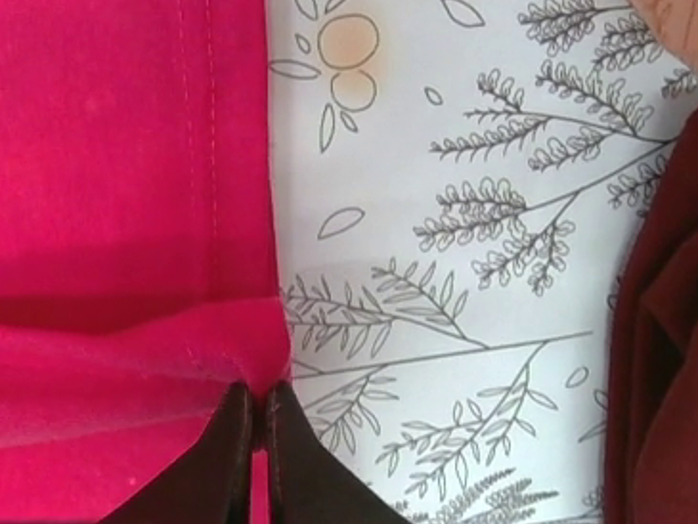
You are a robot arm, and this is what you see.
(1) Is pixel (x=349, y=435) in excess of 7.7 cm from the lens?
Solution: Yep.
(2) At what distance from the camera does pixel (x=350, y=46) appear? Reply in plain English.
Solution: Somewhere near 16.1 cm.
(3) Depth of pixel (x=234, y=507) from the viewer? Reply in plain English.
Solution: 8.6 cm, roughly.
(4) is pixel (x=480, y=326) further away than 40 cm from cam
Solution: Nope.
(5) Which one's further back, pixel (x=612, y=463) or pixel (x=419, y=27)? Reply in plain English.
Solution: That's pixel (x=612, y=463).
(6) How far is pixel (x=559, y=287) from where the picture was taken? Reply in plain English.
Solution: It's about 18.1 cm away.
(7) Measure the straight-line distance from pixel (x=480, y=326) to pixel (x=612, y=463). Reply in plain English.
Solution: About 5.0 cm.
